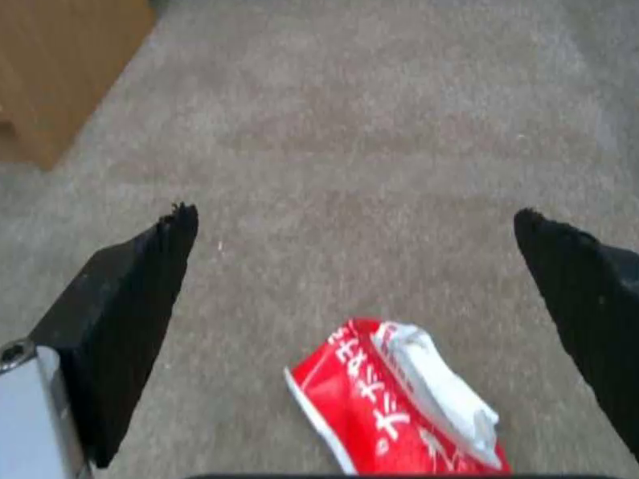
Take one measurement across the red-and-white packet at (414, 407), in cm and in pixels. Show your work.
Actual span ≈ 9.6 cm
Edge pixels: (340, 465), (456, 375)
Span in the image = sqrt((456 - 340)^2 + (465 - 375)^2) = 147 px
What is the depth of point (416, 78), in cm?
52.7
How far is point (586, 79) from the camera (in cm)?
48.2
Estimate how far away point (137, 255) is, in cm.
9.0
